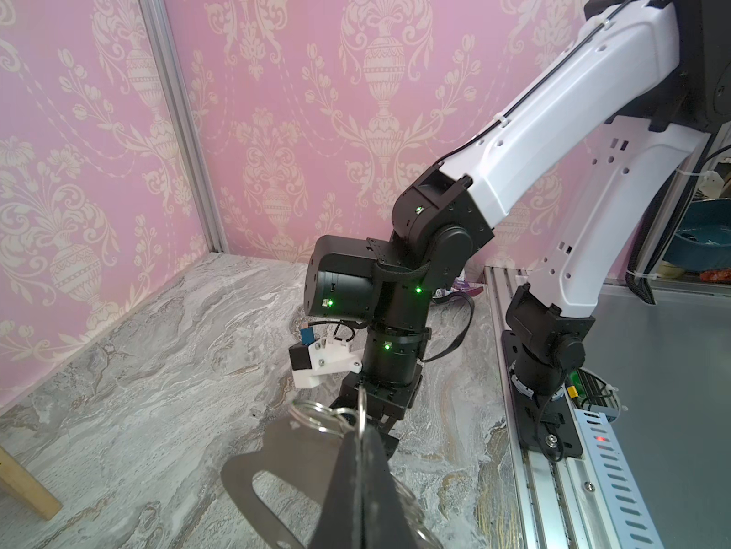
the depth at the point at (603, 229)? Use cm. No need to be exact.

31 cm

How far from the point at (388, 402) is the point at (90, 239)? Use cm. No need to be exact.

63 cm

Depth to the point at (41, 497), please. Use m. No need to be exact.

0.33 m

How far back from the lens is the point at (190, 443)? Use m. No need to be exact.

0.41 m

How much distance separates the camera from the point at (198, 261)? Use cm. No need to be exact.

79 cm

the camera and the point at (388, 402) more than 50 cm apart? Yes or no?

no

